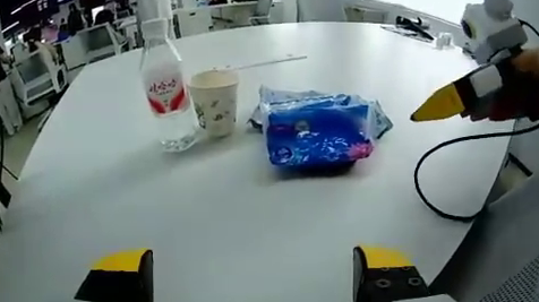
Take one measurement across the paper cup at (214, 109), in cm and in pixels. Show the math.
Physical size ≈ 10.0 cm
Edge pixels: (214, 69), (214, 137)
Size in pixels = 137 − 69 = 68 px
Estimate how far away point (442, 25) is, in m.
1.599
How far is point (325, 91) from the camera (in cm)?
45.6
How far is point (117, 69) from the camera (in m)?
0.705
